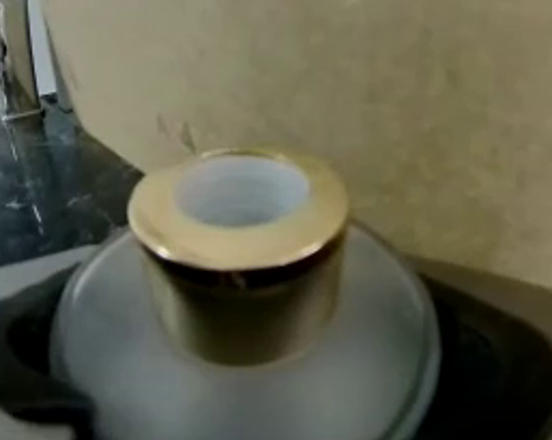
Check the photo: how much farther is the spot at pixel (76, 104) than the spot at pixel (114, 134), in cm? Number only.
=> 5.3
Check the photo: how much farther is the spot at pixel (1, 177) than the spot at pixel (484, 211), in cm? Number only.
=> 13.2
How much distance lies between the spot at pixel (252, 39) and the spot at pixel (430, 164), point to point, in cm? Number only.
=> 6.6
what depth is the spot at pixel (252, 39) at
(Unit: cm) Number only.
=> 9.2
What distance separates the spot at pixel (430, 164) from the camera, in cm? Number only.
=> 8.5
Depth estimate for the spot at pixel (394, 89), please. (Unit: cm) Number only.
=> 7.6
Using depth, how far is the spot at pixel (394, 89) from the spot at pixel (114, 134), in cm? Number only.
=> 23.1
